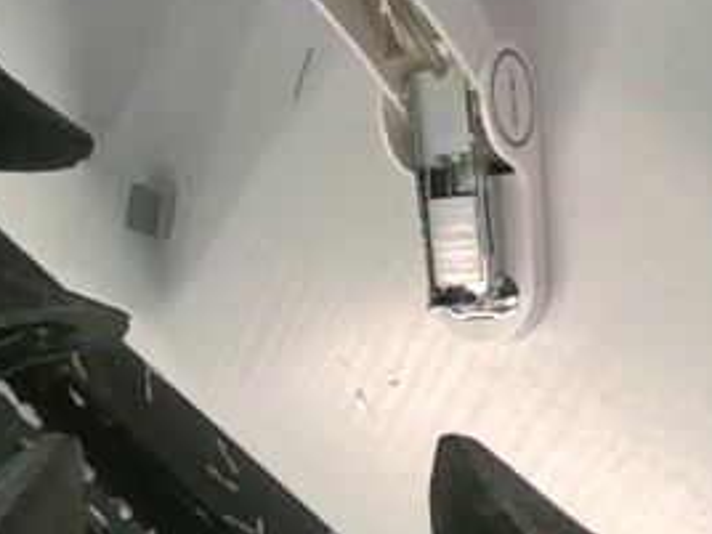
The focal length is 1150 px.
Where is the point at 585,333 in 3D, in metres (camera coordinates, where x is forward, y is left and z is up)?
(0.256, -0.050, -0.015)

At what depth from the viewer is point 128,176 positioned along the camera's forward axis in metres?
0.33

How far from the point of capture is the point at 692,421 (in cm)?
24.3

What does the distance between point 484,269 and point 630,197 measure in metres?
0.03

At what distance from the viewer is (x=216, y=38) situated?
309 mm

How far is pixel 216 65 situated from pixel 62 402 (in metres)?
0.12

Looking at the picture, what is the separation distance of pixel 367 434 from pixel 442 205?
6.7 cm

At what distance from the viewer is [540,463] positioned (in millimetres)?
262

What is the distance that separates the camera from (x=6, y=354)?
0.29 m

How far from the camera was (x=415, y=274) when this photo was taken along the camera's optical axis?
27.8 centimetres

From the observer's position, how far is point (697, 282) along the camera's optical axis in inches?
9.53

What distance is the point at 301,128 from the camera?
0.29m

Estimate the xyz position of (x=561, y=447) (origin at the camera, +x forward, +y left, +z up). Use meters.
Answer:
(0.259, -0.045, -0.041)

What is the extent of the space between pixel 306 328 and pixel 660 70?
10.7 centimetres

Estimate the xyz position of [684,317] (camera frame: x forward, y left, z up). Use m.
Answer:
(0.244, -0.068, -0.011)

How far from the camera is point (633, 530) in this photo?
0.823ft

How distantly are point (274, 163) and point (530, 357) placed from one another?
8.5cm
